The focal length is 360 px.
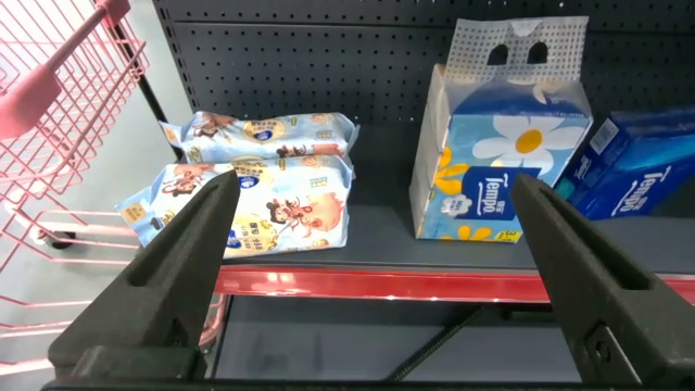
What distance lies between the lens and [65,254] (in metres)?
1.005

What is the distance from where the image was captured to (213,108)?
0.639 meters

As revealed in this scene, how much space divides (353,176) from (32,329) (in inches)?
37.43

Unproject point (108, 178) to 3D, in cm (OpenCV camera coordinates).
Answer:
(-76.6, -5.6, 113.9)

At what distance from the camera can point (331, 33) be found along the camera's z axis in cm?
52.9

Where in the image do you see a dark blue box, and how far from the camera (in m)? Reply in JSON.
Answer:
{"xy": [641, 163], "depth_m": 0.424}

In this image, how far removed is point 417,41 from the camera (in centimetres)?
53.4

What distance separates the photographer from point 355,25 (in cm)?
52.0

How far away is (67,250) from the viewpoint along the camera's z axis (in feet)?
3.314

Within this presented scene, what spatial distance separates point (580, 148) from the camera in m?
0.449

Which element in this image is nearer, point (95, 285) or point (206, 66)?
point (206, 66)

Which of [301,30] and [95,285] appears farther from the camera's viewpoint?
[95,285]

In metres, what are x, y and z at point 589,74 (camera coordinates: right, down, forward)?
(0.384, -0.193, 0.563)

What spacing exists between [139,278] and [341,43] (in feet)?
1.718

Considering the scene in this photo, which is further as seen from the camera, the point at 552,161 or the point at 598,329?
the point at 552,161

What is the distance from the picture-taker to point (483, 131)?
0.345m

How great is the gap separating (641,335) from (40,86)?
1.526ft

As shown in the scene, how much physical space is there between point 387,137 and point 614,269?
54.5 centimetres
